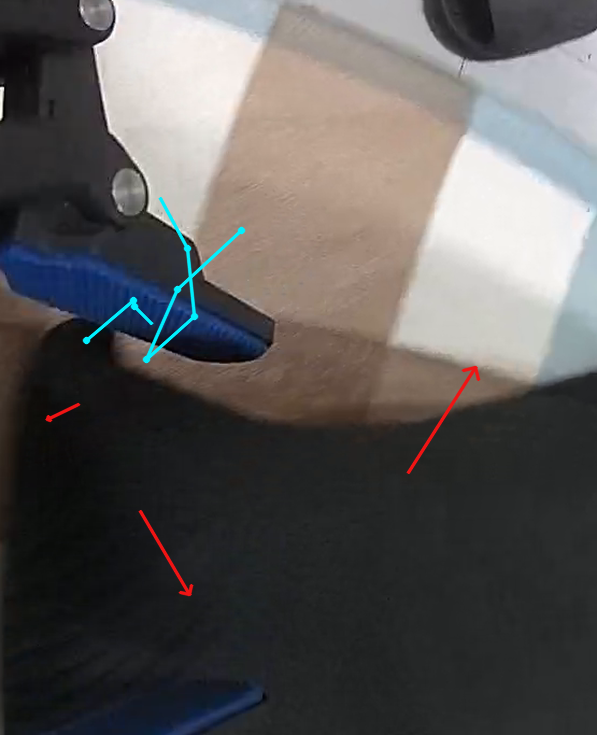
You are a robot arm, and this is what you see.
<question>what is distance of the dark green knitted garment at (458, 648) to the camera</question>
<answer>23.9 centimetres</answer>
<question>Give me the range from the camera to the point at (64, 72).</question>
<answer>7.9 centimetres</answer>
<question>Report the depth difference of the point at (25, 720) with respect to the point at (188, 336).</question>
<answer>5.4 centimetres</answer>
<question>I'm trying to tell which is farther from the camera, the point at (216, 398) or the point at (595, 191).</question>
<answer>the point at (595, 191)</answer>
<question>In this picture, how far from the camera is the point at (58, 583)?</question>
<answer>16.6 centimetres</answer>
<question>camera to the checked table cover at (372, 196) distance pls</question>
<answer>19.5 centimetres</answer>
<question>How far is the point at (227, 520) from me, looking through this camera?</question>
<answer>18.1 centimetres</answer>
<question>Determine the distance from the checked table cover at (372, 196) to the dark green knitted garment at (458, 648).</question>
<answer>17.2 centimetres</answer>
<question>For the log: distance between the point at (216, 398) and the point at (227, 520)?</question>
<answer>3.4 centimetres</answer>
